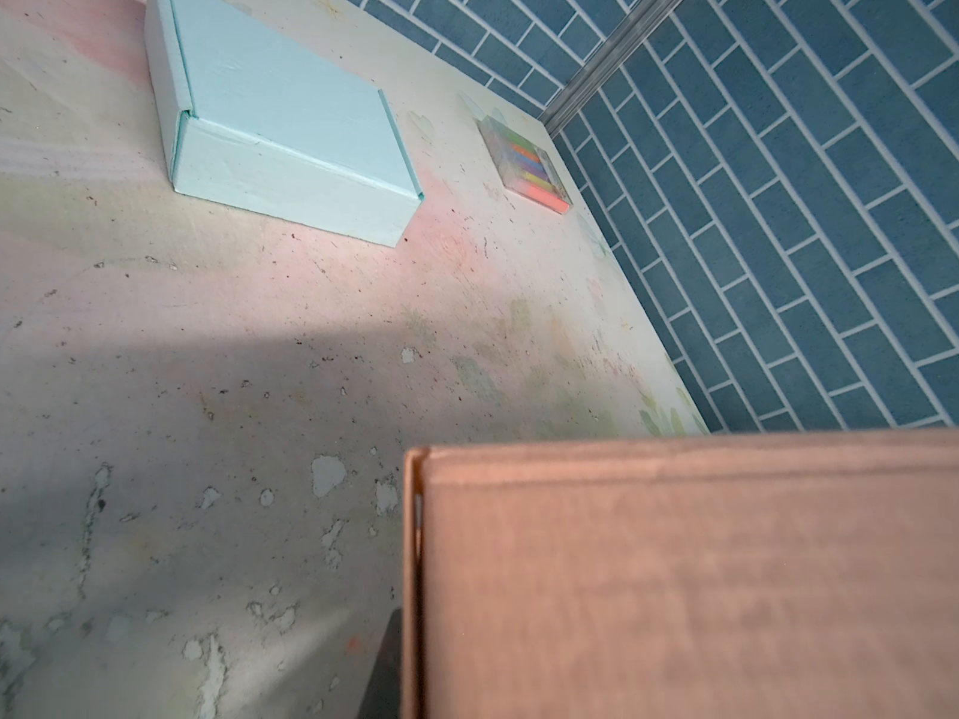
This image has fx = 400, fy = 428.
Q: sideways move needed to align with the box at pixel (281, 133)?
A: Measured sideways from the fingers, the position of the box at pixel (281, 133) is 73 millimetres to the left.
Q: The box at pixel (281, 133) — depth?
A: The estimated depth of the box at pixel (281, 133) from the camera is 221 millimetres.
